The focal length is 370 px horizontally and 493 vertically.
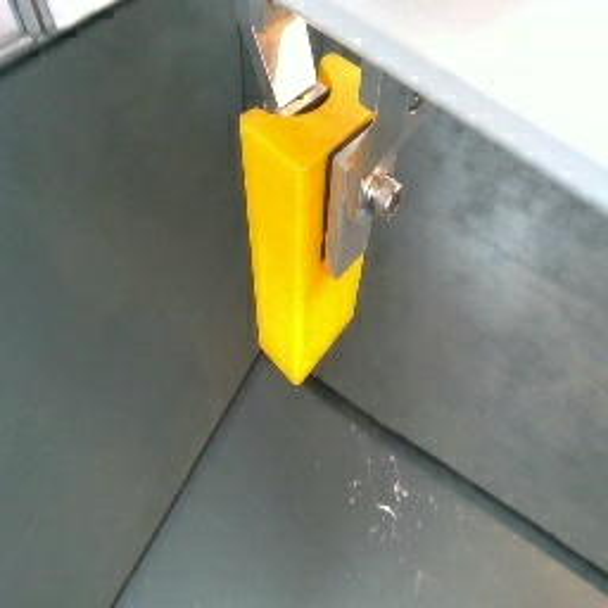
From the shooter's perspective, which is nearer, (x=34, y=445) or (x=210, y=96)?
(x=34, y=445)

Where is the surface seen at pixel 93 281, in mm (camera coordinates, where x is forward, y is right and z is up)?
(229, -126, 12)

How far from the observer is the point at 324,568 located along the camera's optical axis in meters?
0.246

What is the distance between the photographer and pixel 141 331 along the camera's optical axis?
0.810ft

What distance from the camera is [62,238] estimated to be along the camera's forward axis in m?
0.219

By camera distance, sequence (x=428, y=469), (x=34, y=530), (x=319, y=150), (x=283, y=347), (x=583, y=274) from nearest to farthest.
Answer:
(x=319, y=150) → (x=283, y=347) → (x=34, y=530) → (x=583, y=274) → (x=428, y=469)

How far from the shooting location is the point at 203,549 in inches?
9.78

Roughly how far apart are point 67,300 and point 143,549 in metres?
0.129

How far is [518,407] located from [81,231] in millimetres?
299

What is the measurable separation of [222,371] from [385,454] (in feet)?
0.442

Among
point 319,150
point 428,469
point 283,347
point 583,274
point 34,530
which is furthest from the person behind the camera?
point 428,469

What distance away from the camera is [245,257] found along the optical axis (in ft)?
1.011

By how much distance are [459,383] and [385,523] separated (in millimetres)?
91

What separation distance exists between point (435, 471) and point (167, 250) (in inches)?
9.15

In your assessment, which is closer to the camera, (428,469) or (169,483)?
(169,483)

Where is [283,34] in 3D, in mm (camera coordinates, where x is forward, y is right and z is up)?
(116, -4, 64)

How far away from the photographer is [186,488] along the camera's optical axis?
10.48 inches

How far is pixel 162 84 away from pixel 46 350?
0.158 m

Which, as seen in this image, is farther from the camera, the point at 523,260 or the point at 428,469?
the point at 428,469

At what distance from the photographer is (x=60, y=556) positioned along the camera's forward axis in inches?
8.23

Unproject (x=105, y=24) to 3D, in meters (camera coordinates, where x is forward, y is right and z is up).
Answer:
(0.243, -0.126, 0.140)

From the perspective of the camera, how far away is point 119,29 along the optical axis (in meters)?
0.249

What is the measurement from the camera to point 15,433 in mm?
198
